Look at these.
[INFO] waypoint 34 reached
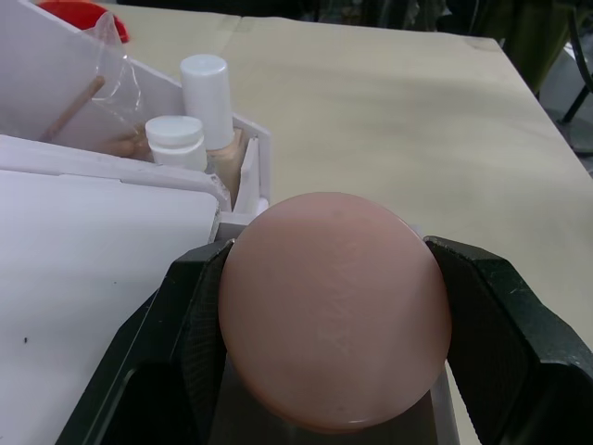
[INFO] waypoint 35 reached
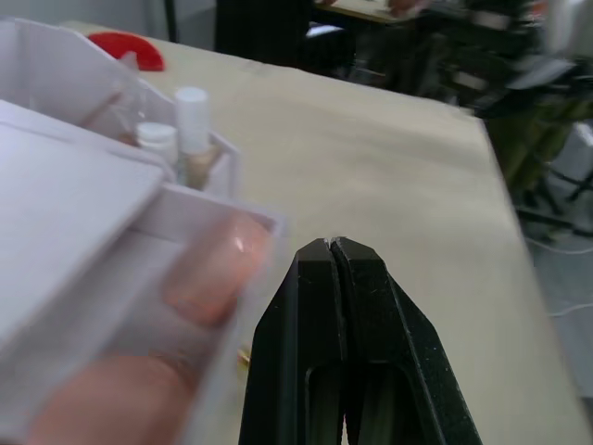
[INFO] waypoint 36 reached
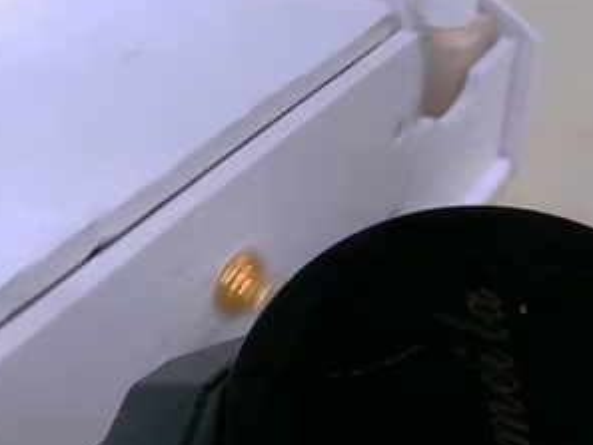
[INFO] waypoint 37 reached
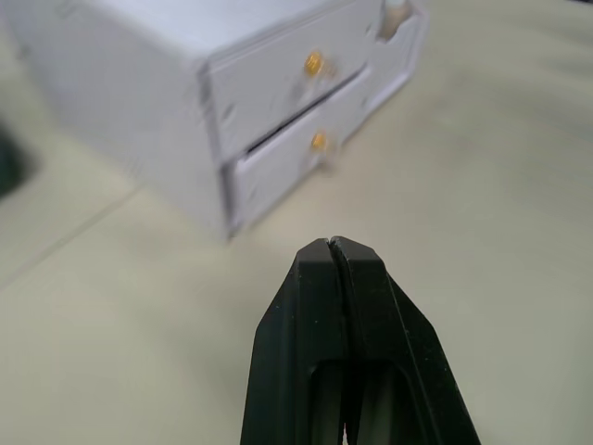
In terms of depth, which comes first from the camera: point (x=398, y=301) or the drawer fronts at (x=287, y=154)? point (x=398, y=301)
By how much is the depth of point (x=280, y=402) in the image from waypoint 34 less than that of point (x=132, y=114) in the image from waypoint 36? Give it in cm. 8.7
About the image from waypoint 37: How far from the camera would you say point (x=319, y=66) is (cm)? 20.5
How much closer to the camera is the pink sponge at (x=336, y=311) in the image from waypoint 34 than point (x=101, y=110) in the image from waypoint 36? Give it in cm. 8.0
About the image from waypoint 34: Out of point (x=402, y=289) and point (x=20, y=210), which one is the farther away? point (x=20, y=210)
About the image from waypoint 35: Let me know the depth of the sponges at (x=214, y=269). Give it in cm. 15.9
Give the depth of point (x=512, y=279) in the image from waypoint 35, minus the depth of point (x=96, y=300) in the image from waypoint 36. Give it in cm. 21.7
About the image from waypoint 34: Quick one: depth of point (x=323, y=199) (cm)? 8.8
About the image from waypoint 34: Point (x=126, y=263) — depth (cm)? 9.6
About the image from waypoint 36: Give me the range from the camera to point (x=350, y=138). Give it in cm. 17.6
